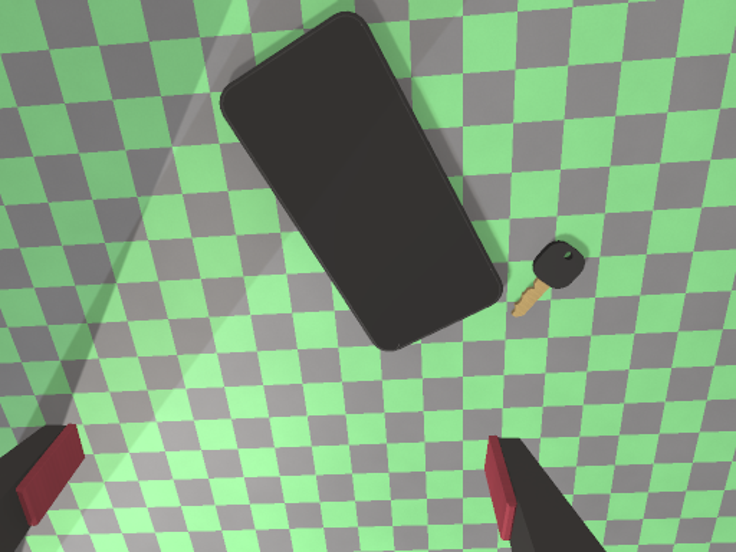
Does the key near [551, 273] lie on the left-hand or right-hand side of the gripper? right
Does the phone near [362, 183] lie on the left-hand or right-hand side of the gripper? right
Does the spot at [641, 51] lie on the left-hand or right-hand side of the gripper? right
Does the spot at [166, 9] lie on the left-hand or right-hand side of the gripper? left
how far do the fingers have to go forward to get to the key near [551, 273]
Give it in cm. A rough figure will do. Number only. 15
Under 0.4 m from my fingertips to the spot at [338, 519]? yes
